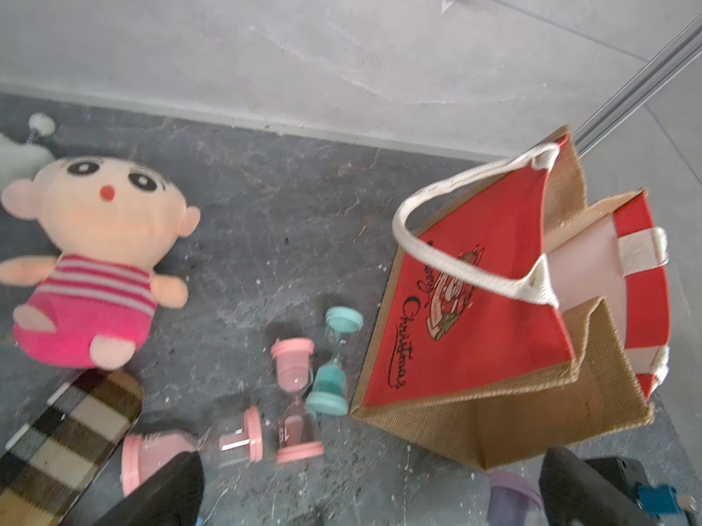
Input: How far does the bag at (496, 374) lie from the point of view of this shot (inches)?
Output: 9.9 inches.
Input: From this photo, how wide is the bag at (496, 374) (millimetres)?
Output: 296 millimetres.
